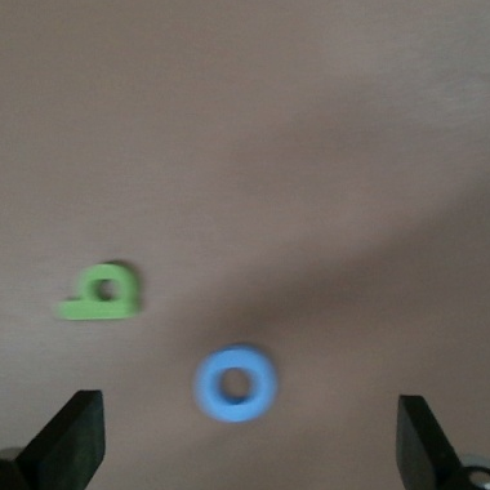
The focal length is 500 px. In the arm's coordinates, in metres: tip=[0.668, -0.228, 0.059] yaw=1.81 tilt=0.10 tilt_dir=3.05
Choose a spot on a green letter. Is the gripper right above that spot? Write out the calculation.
Green letter: pixel (101, 292)
Where the gripper would land: (255, 369)
Offset right in the image ≈ -0.068 m
Offset up in the image ≈ 0.036 m
Image right, in the arm's axes = (cos(yaw), sin(yaw)) = (cos(1.81), sin(1.81)) = (-0.237, 0.972)
Image up, in the arm's axes = (-sin(yaw), cos(yaw)) = (-0.972, -0.237)
Move = offset right × image right + offset up × image up = -0.068 × (-0.237, 0.972) + 0.036 × (-0.972, -0.237) = (-0.019, -0.075) m
Goal = tip + move = (0.668, -0.228) + (-0.019, -0.075) = (0.649, -0.303) m
Distance to move = √((-0.019)² + (-0.075)²) = 0.077 m
Lined up (within 0.02 m)? 0.077 ≥ 0.02, so no
